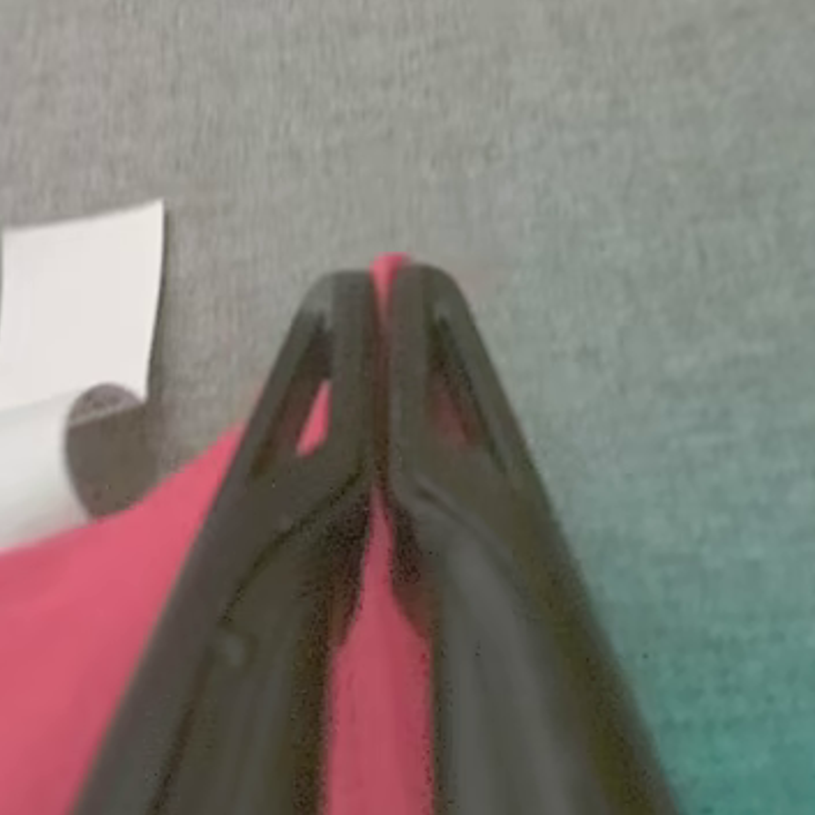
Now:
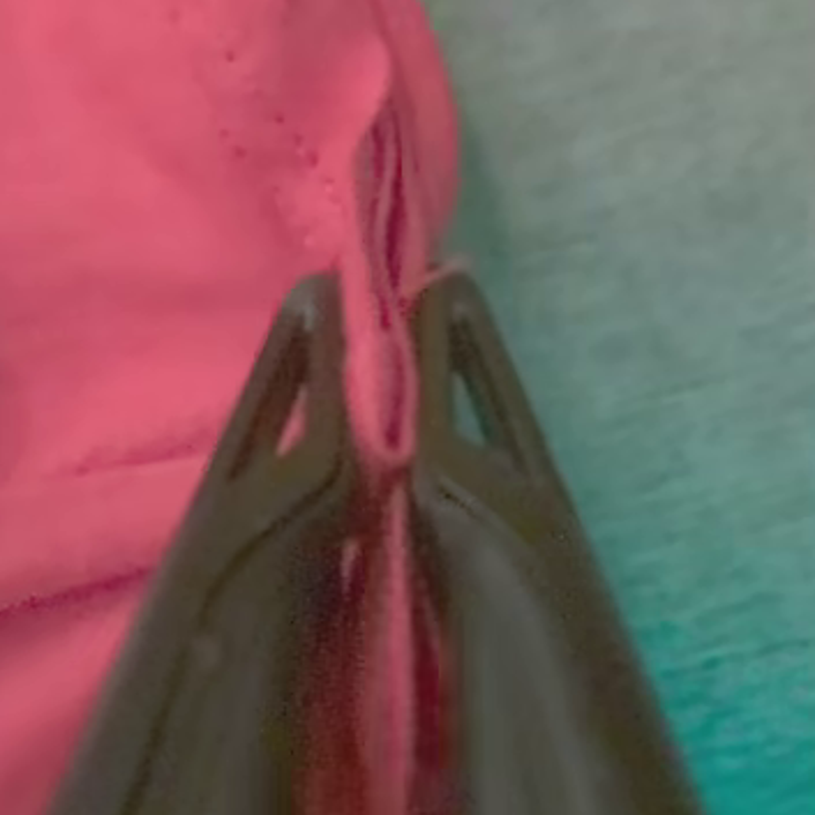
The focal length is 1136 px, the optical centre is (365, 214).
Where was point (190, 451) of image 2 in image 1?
out of view
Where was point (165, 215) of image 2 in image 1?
out of view
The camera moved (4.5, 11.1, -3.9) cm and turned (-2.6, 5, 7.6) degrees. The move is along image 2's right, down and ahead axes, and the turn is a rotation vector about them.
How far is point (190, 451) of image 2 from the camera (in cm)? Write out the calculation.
Match in image 1: out of view, so can't triangulate
Depth by eye ≈ 11.1 cm
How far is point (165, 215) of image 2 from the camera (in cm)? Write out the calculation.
Match in image 1: out of view, so can't triangulate
Depth by eye ≈ 12.0 cm
